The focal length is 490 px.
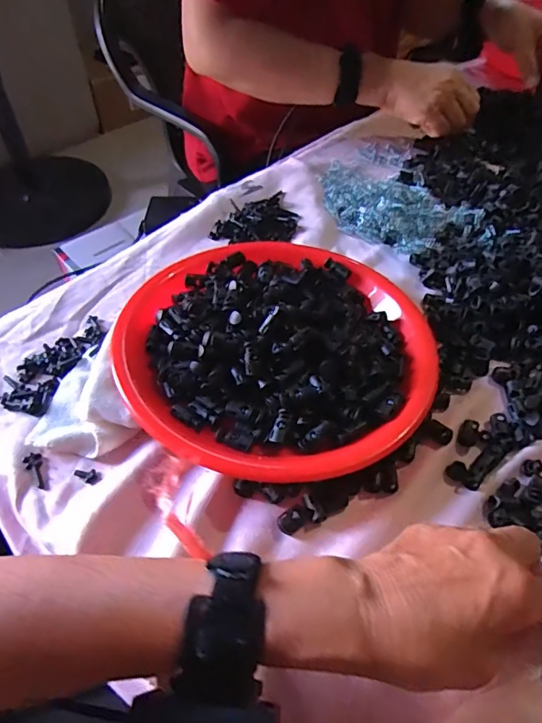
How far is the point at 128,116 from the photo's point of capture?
158.4cm

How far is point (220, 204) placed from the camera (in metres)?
0.544

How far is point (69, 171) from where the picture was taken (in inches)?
52.11

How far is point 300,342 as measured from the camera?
0.372 m

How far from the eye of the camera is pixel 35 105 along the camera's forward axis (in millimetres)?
1214

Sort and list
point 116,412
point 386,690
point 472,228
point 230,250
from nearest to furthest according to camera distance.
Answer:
1. point 386,690
2. point 116,412
3. point 230,250
4. point 472,228

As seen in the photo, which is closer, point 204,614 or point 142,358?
point 204,614

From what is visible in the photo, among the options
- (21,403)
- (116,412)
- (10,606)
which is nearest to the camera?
(10,606)

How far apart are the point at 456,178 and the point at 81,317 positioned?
45.0cm

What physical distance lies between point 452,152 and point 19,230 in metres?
1.170

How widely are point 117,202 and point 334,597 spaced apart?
1.351 metres

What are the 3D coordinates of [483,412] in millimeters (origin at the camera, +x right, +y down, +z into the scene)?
(171, 41, 391)

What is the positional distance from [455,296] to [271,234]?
0.200 m

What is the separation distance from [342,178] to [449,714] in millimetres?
523

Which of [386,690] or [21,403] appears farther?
[21,403]

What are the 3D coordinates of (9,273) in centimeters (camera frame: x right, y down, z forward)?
(-73.4, -24.7, 136.8)

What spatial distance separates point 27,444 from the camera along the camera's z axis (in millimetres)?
363

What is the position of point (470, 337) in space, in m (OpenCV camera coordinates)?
(0.175, -0.021, 0.429)

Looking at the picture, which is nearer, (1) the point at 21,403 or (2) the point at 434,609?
(2) the point at 434,609

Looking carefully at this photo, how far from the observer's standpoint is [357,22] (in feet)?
2.019

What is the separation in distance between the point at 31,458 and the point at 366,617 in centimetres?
26.2

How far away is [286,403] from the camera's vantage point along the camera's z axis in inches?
14.20

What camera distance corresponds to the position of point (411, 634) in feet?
0.733
